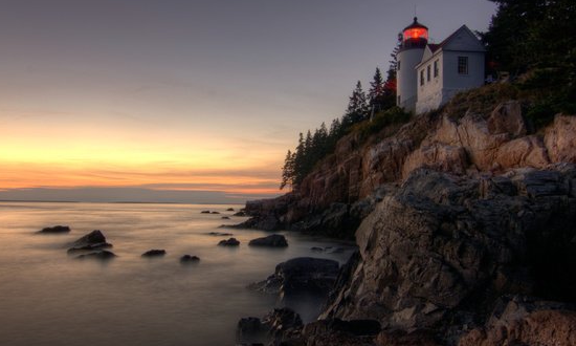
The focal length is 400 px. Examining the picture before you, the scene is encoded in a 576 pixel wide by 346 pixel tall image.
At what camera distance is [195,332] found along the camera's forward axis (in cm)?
1184

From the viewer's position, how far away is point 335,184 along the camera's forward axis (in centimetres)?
4163

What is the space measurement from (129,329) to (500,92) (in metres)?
29.4

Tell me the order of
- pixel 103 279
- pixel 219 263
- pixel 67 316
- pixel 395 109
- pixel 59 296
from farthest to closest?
pixel 395 109
pixel 219 263
pixel 103 279
pixel 59 296
pixel 67 316

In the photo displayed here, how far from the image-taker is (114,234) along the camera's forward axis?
43828 mm

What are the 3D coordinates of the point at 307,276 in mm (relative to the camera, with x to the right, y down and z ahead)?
(745, 4081, 15865)

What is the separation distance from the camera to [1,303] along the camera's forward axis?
14.5 metres

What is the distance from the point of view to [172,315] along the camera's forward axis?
13.6 m

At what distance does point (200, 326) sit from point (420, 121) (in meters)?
28.9

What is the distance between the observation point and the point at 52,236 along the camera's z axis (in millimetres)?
37392

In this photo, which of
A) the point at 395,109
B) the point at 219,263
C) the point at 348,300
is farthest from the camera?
the point at 395,109

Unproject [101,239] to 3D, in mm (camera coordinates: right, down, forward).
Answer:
(-13774, 4917, 29164)

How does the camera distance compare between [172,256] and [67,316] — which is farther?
[172,256]

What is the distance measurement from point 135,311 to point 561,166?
19479 mm

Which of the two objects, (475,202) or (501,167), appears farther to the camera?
(501,167)

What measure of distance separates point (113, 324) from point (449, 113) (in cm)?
2829

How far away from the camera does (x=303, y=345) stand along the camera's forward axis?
7573 millimetres

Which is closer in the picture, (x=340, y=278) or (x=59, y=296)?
(x=340, y=278)

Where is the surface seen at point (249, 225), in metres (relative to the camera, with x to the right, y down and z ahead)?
(-4.44, 6.12, 46.10)

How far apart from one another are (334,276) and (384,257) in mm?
6375

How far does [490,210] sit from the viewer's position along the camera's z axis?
10.0 m

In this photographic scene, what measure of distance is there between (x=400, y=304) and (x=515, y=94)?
25625mm

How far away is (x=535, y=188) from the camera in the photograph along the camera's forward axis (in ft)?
42.0
